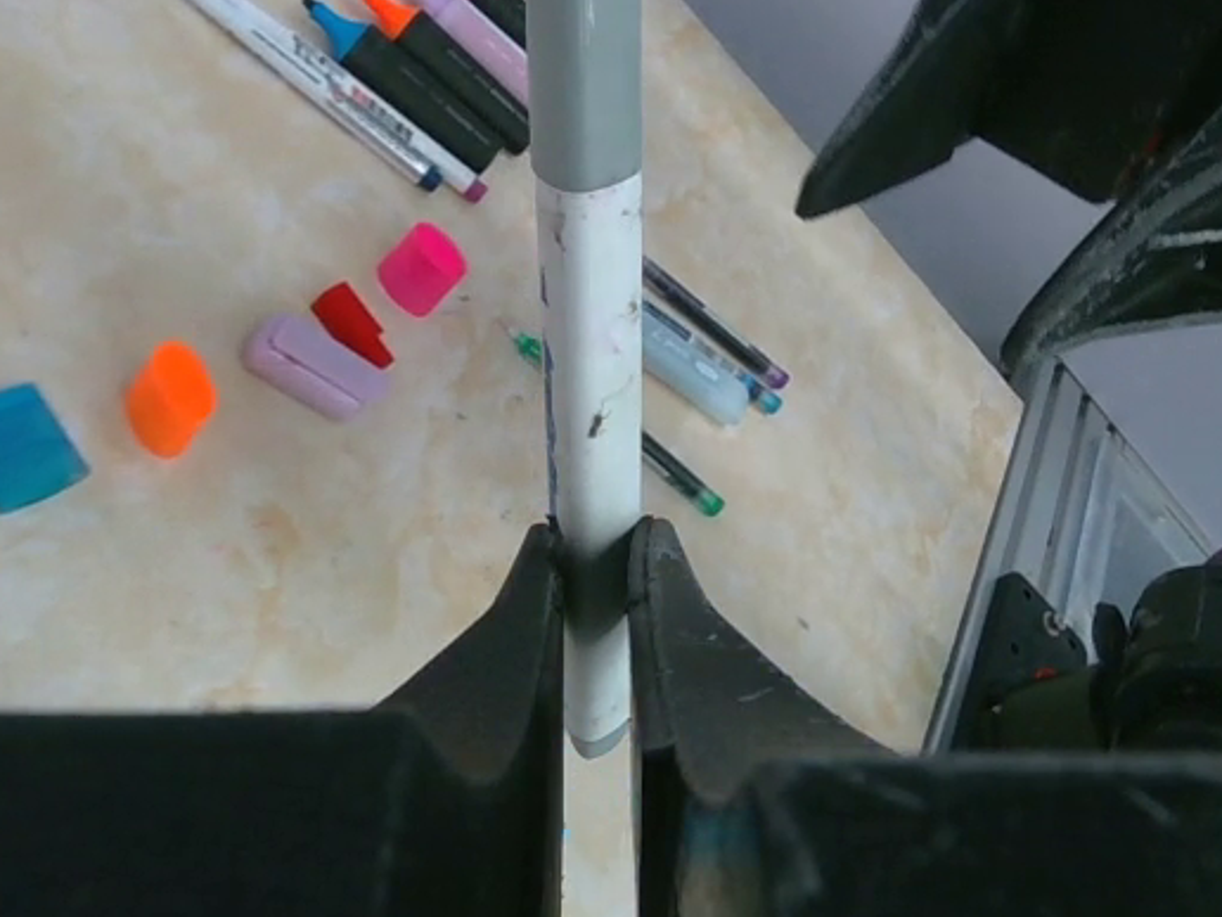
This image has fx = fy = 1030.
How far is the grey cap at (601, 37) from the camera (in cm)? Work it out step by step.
True size ≈ 1.2 cm
Endpoints: (527, 38), (641, 37)
Size in the image = √((641 − 527)² + (38 − 37)²) = 114 px
Distance = focal length × true size / size in the image = 1030 × 1.2 / 114 = 10.8 cm
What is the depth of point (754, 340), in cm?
52.3
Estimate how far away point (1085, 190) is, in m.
0.259
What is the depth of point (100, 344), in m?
0.319
